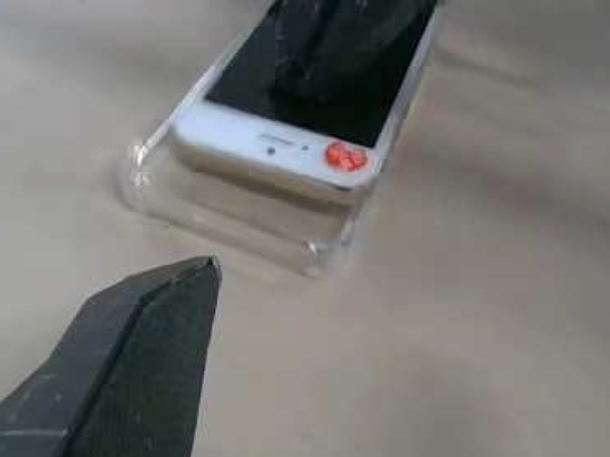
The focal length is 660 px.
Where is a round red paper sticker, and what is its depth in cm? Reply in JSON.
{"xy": [342, 156], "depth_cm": 16.9}
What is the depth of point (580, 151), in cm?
21.5
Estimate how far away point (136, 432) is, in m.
0.07
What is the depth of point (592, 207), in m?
0.20
